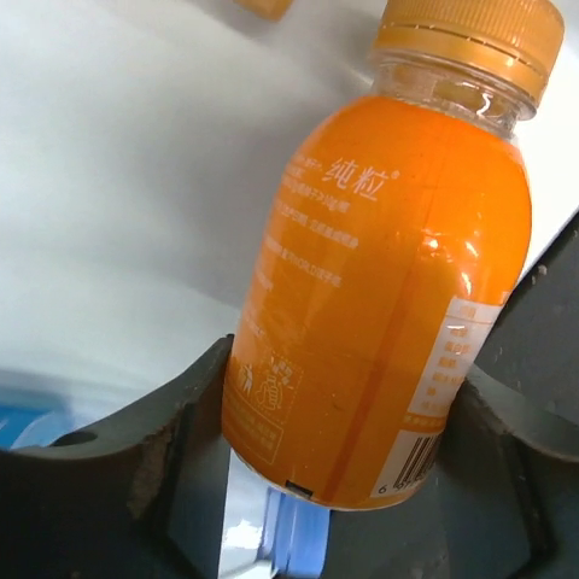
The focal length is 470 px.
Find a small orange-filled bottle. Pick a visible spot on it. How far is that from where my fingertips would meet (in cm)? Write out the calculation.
Where the fingertips would meet: pixel (337, 349), depth ≈ 14.9 cm
Small orange-filled bottle: pixel (387, 278), depth ≈ 9.0 cm
Ahead = object depth − fingertip depth = 9.0 − 14.9 = -5.9 cm
Right of the fingertips ≈ 1.0 cm
Down from the fingertips ≈ -2.1 cm
Total distance = √(ahead² + right² + down²) = √((-5.9)² + 1.0² + (-2.1)²) = 6.3 cm
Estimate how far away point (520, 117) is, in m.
0.105
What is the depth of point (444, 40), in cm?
9.2
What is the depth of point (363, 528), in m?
0.230
